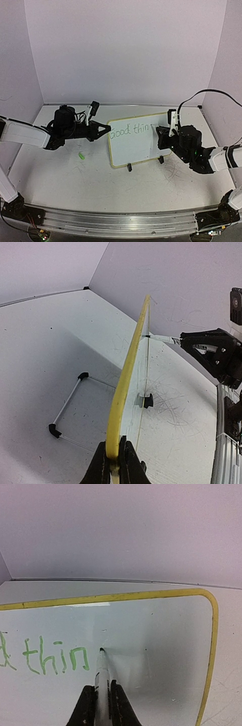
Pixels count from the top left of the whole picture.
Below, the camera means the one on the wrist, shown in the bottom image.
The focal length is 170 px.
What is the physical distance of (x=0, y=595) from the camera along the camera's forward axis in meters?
0.607

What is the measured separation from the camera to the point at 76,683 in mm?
151

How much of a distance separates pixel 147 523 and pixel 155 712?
1.512ft

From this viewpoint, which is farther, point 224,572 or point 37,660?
point 224,572

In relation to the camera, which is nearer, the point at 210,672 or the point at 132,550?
the point at 210,672

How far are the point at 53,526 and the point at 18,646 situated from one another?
521mm

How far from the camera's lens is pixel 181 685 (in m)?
0.146

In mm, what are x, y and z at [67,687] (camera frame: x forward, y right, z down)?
(153, -51, 82)

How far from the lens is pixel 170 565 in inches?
20.63

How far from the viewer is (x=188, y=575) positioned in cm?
52.8

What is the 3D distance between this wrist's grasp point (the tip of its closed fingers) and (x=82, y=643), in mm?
60

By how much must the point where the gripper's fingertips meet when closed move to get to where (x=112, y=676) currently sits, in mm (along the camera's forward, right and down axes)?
(55, 2, 13)

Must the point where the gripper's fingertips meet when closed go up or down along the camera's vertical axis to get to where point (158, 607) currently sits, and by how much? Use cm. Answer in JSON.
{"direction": "up", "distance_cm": 4.9}

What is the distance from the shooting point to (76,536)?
1.789ft

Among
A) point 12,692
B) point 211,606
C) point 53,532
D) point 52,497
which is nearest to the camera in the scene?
point 211,606

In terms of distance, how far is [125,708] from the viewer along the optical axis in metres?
0.069

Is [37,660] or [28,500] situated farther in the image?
[28,500]

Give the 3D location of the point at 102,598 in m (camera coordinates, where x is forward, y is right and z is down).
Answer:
(0.138, -0.015, -0.005)

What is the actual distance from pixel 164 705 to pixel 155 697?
0.015 meters

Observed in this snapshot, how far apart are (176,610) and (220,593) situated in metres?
0.397

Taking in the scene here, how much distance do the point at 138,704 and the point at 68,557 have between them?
0.573 meters

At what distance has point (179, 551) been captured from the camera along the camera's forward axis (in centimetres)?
48.6

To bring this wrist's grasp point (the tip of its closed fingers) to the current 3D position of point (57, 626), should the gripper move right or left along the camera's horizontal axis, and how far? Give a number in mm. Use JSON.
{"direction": "left", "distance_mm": 46}

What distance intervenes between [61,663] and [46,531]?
0.564 metres

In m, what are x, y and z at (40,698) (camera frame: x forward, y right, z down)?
(0.157, -0.086, 0.103)

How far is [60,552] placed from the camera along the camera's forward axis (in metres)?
0.604

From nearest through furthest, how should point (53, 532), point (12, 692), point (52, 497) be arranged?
point (12, 692)
point (52, 497)
point (53, 532)
